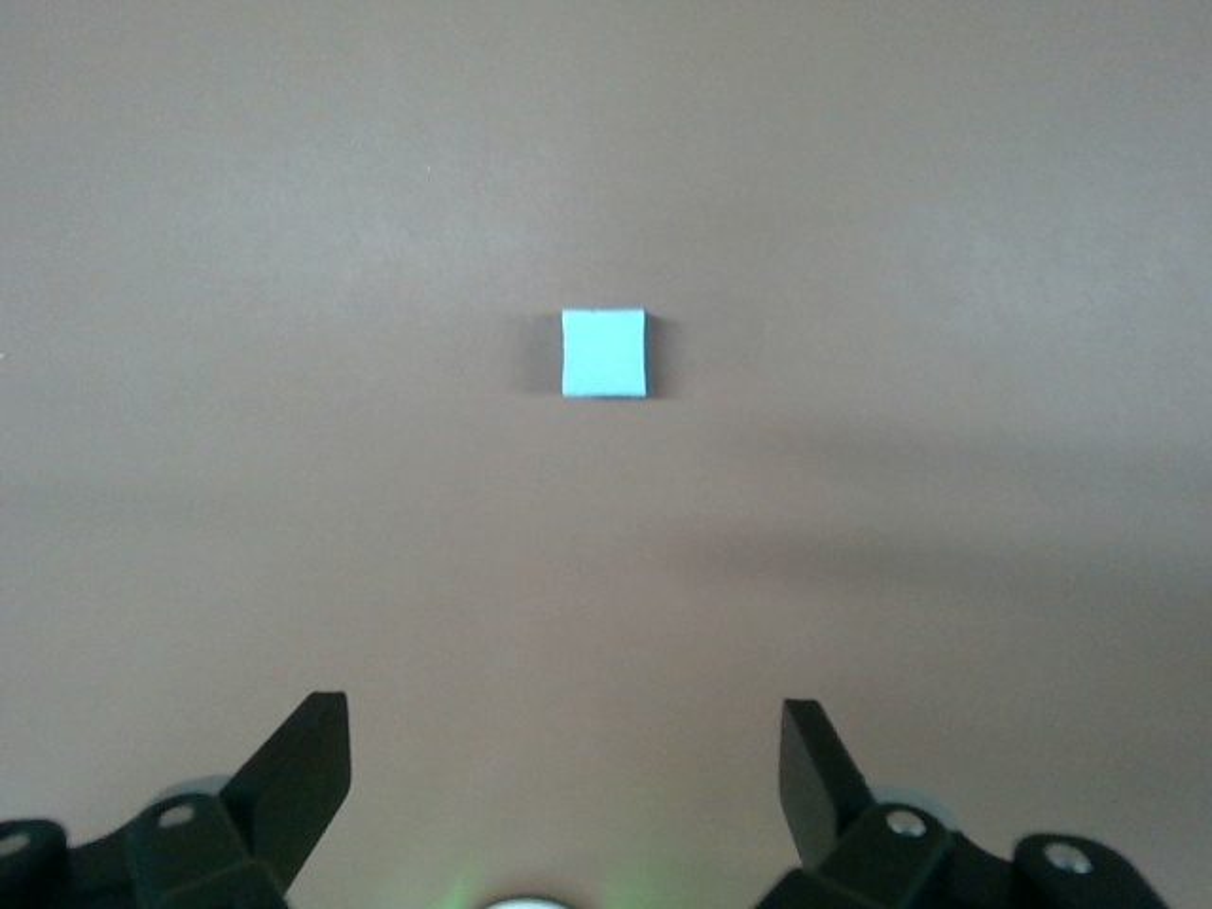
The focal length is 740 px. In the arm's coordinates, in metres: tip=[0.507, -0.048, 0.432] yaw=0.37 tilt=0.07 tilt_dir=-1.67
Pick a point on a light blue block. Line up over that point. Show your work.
Light blue block: at (603, 339)
Going straight down, the gripper lands at: (616, 459)
Offset right in the picture ≈ -0.006 m
Offset up in the picture ≈ 0.096 m
Picture right, in the arm's axes = (cos(yaw), sin(yaw)) = (cos(0.37), sin(0.37)) = (0.932, 0.362)
Picture up, in the arm's axes = (-sin(yaw), cos(yaw)) = (-0.362, 0.932)
Move = offset right * picture right + offset up * picture up = -0.006 * (0.932, 0.362) + 0.096 * (-0.362, 0.932) = (-0.040, 0.087) m
Target = tip + move = (0.507, -0.048) + (-0.040, 0.087) = (0.467, 0.039) m
Length of the move = sqrt((-0.040)^2 + 0.087^2) = 0.096 m
Lined up before moving (within 0.02 m)? 0.096 >= 0.02, so no
